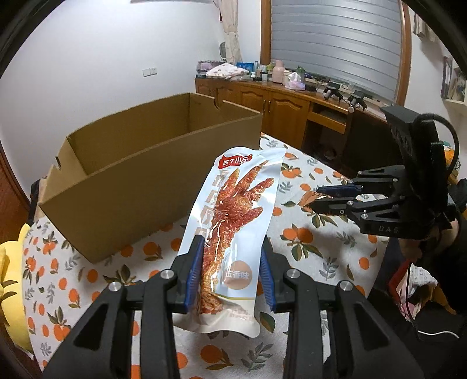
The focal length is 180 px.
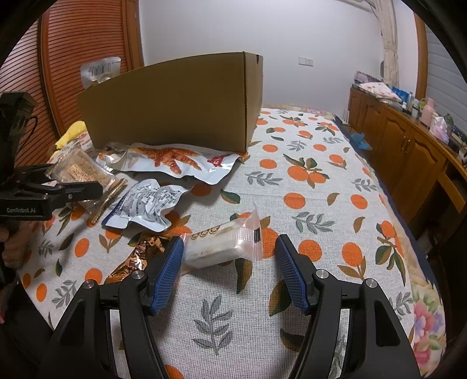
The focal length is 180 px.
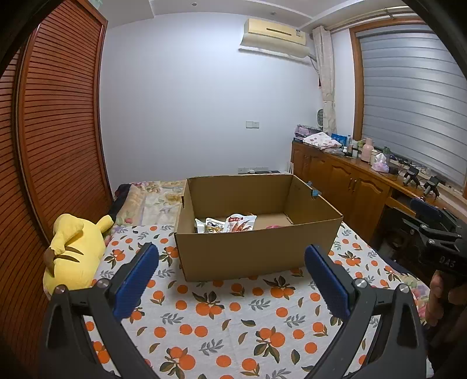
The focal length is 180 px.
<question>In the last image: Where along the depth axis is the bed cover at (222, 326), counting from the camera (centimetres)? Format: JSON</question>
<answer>{"estimate_cm": 23}</answer>
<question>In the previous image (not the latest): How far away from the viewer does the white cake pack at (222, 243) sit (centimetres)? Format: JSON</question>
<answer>{"estimate_cm": 10}</answer>
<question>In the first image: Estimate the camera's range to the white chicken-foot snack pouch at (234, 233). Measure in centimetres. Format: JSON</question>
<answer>{"estimate_cm": 12}</answer>
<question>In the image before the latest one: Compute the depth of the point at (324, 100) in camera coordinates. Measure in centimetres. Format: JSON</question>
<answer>{"estimate_cm": 172}</answer>
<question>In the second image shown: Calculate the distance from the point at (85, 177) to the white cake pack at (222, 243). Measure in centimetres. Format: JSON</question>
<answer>{"estimate_cm": 17}</answer>
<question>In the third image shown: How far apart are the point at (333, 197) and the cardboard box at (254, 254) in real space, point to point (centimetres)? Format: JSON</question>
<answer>{"estimate_cm": 169}</answer>
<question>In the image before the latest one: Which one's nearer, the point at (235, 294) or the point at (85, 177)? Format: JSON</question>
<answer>{"estimate": "point at (235, 294)"}</answer>
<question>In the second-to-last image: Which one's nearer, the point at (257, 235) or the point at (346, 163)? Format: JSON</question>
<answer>{"estimate": "point at (257, 235)"}</answer>
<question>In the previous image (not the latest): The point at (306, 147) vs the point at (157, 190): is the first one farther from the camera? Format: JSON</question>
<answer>{"estimate": true}</answer>
